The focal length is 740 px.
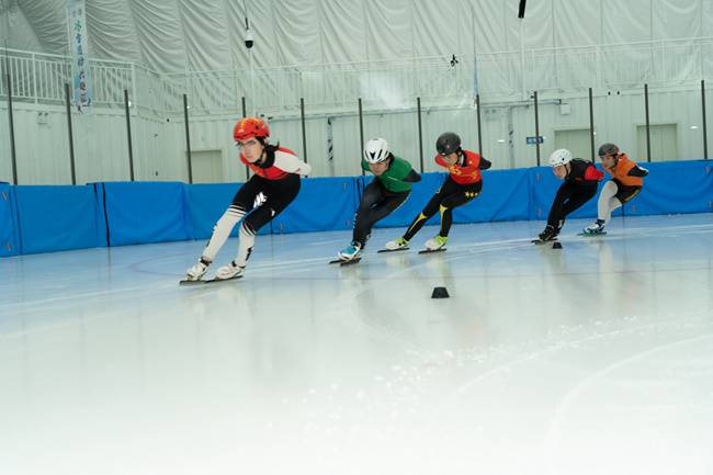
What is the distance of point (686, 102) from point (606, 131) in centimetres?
212

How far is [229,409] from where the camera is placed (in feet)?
7.27

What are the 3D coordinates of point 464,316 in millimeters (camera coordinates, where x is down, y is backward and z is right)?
(404, -3771, 553)

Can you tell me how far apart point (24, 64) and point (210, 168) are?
19.9 feet

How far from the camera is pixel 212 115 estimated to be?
2044 centimetres

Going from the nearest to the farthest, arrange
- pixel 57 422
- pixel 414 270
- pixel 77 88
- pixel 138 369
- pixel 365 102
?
pixel 57 422 → pixel 138 369 → pixel 414 270 → pixel 77 88 → pixel 365 102

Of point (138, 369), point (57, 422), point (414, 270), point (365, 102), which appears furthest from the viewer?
point (365, 102)

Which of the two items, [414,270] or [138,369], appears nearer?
[138,369]

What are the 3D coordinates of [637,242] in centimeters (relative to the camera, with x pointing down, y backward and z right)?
(6, -848, 324)

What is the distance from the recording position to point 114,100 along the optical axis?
60.0 ft

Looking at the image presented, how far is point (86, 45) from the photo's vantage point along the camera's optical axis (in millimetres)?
14250

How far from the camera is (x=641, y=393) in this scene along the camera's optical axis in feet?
7.19

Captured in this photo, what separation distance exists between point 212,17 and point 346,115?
19.3 ft

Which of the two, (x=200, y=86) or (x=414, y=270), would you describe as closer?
(x=414, y=270)

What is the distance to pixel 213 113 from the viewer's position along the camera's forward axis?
20.4 m

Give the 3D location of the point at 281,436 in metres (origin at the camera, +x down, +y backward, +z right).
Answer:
(0.53, -1.95, -0.20)

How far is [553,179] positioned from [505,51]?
235 inches

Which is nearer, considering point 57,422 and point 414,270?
point 57,422

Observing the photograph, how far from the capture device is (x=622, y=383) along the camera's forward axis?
2.32 m

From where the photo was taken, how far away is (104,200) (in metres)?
13.7

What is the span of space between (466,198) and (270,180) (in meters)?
3.39

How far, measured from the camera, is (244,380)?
2.60m

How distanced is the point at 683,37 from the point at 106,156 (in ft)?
52.9
